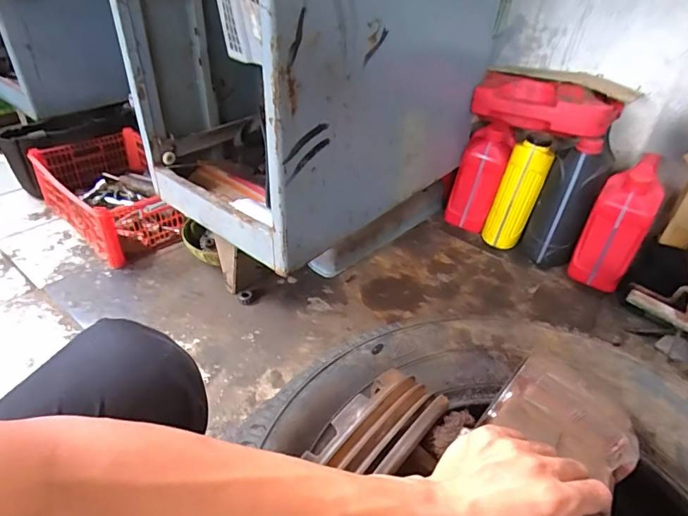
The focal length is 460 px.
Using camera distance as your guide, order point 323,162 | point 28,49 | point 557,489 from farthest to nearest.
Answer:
point 28,49 > point 323,162 > point 557,489

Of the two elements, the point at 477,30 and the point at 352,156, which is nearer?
the point at 352,156

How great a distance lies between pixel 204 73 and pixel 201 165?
0.636 feet

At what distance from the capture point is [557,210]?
104.8 centimetres

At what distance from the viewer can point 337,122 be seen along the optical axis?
2.346 feet

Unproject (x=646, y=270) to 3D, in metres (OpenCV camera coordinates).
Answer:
(0.778, 0.032, 1.172)

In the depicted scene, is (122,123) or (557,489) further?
(122,123)

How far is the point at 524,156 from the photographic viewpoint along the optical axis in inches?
40.61

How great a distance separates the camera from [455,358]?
0.66 metres

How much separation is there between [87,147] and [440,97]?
928 millimetres

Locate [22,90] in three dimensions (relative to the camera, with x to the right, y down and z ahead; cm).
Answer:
(-96.3, -50.1, 136.5)

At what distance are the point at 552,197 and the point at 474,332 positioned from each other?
52.9cm

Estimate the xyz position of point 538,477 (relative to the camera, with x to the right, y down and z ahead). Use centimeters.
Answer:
(13.3, 15.0, 31.2)

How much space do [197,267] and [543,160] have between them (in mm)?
818

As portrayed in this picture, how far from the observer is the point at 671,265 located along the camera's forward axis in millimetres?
1145

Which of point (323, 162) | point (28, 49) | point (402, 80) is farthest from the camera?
point (28, 49)

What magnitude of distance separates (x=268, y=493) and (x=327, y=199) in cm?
55.8

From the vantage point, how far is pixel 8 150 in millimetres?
1184

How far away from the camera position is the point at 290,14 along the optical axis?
1.848 ft

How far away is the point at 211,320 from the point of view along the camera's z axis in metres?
0.93

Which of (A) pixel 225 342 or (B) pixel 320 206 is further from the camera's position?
(A) pixel 225 342

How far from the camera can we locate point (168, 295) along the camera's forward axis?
96.0 centimetres

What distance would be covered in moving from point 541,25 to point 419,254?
608 millimetres
